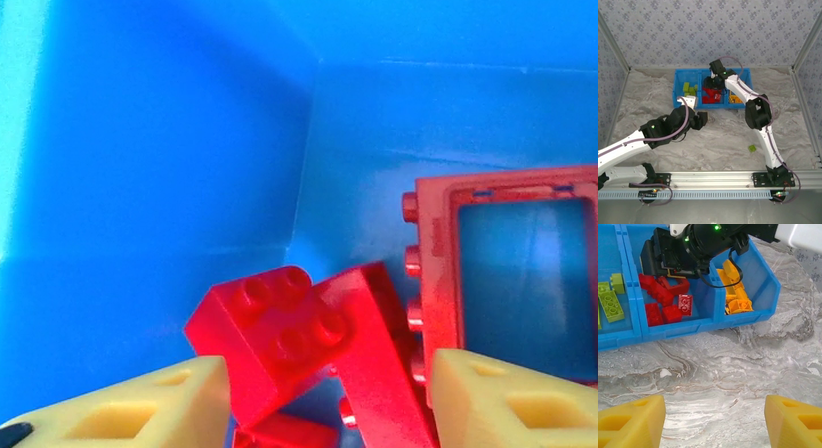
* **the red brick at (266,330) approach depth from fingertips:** 2 cm
